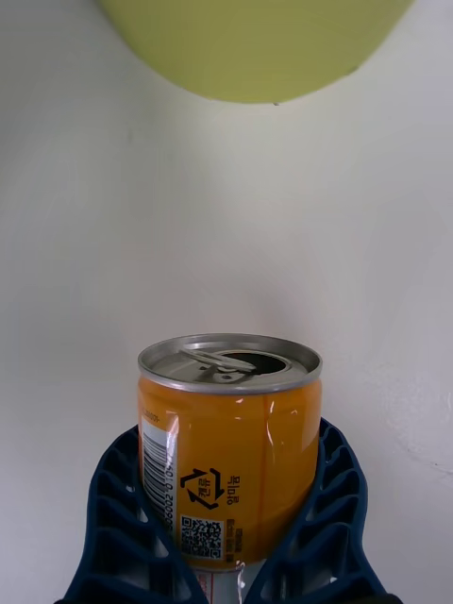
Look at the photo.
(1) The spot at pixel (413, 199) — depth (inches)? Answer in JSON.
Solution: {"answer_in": 7.0}
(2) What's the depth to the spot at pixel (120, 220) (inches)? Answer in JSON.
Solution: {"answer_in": 7.3}
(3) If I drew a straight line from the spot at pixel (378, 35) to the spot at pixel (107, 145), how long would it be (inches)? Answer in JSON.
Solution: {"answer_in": 5.5}
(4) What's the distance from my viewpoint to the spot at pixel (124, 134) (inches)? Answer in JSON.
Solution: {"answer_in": 7.2}
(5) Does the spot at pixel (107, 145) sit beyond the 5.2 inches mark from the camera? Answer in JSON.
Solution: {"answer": true}
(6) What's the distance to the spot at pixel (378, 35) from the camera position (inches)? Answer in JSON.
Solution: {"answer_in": 6.8}
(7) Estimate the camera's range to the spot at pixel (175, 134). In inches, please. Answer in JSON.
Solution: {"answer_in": 7.2}
